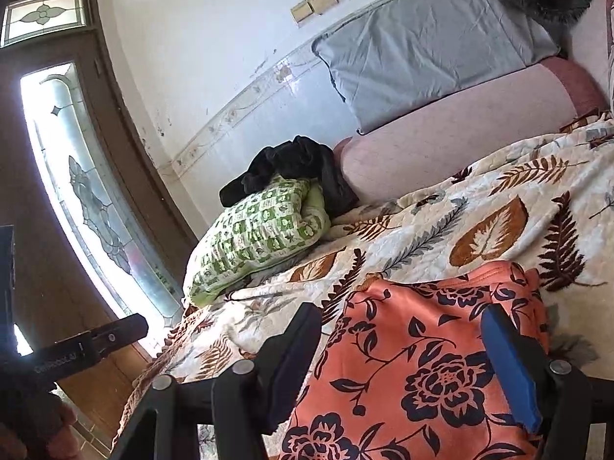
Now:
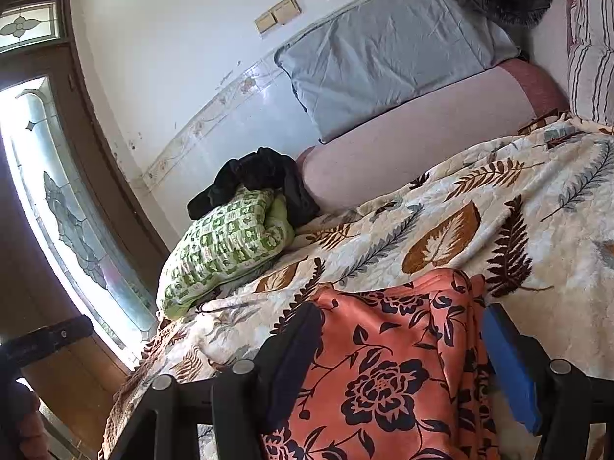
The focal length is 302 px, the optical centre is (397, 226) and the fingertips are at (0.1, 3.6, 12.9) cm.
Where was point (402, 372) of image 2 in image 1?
[469, 365]
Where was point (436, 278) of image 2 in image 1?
[493, 270]
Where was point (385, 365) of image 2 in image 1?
[448, 358]
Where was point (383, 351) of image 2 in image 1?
[444, 343]
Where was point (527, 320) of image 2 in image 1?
[583, 315]
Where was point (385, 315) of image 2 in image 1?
[443, 307]
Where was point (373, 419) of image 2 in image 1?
[439, 414]
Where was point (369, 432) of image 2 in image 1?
[435, 428]
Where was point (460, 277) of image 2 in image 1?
[518, 270]
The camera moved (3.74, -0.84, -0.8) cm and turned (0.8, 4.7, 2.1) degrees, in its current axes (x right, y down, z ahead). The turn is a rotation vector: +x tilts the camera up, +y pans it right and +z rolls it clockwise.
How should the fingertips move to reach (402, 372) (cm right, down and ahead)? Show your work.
In image 1: (469, 365)
Lens distortion: too large to triangulate
Depth by eye ~ 21.9 cm
Right of the camera ~ 0.4 cm
Down from the camera ~ 11.6 cm
From the fingertips = (right, down, depth) - fingertips = (0.4, 11.6, 21.9) - (0.1, 3.6, 12.9) = (0.3, 8.0, 9.0) cm
Between the fingers? no
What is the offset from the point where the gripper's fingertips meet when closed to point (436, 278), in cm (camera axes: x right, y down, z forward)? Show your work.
In image 1: (493, 270)
Lens distortion: too large to triangulate
Depth by eye ~ 32.8 cm
Right of the camera ~ 4.4 cm
Down from the camera ~ 5.7 cm
From the fingertips = (right, down, depth) - fingertips = (4.4, 5.7, 32.8) - (0.1, 3.6, 12.9) = (4.3, 2.1, 19.9) cm
Between the fingers? no
